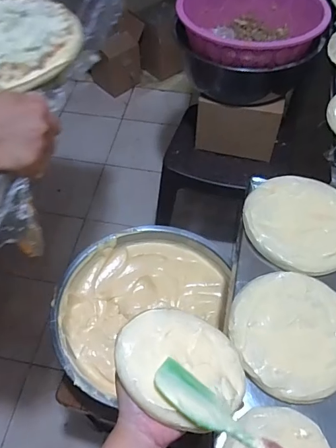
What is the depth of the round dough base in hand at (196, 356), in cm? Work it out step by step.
Opposite edges: (115, 372), (244, 372)
Actual size: about 14.2 cm
Size in the image = 244 - 115 = 129 px
Focal length: about 410 px
Depth = focal length * actual size / size in the image = 410 * 14.2 / 129 = 45.1 cm
